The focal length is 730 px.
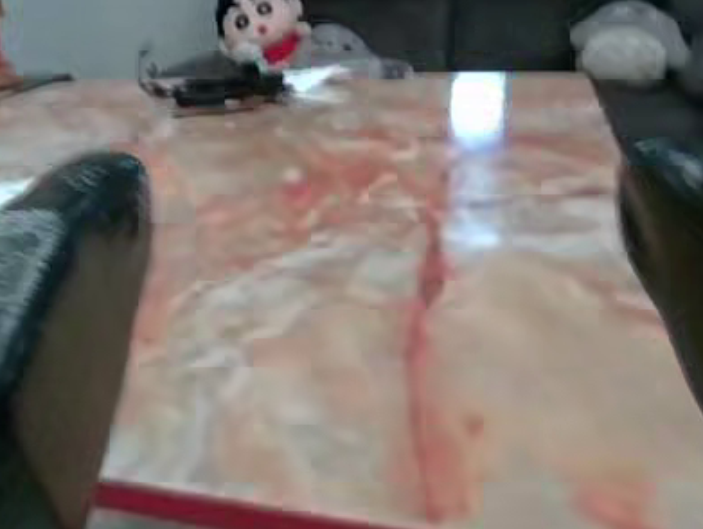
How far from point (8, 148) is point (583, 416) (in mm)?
706

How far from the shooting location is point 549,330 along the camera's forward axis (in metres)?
0.388

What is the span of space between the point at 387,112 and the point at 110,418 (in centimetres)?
78.3

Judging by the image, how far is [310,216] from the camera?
1.792 feet

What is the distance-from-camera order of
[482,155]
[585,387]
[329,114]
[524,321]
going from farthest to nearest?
[329,114], [482,155], [524,321], [585,387]

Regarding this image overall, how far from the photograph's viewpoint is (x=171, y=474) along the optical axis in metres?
0.301

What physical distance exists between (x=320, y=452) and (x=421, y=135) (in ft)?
1.577

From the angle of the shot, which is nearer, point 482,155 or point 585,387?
point 585,387

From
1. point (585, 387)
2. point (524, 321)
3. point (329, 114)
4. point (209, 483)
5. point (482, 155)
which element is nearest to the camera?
point (209, 483)

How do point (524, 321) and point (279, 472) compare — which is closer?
point (279, 472)

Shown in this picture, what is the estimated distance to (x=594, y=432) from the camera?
314 millimetres

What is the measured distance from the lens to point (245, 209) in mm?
569

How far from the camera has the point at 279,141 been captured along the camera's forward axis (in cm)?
75.2

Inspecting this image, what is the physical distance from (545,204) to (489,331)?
0.626ft

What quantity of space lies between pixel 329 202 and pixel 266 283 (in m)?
0.139

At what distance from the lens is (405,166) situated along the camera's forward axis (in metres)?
0.649

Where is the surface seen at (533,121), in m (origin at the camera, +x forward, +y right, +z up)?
(0.768, 0.188, 0.150)

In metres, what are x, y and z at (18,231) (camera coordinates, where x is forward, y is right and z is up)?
(0.068, -0.032, 0.003)

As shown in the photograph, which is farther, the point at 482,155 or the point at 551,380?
the point at 482,155

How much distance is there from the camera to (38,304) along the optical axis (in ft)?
0.201

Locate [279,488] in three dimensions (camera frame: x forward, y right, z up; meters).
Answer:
(0.292, -0.029, -0.087)

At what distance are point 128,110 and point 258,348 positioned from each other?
0.637m

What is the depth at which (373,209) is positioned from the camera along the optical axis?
55.6 cm
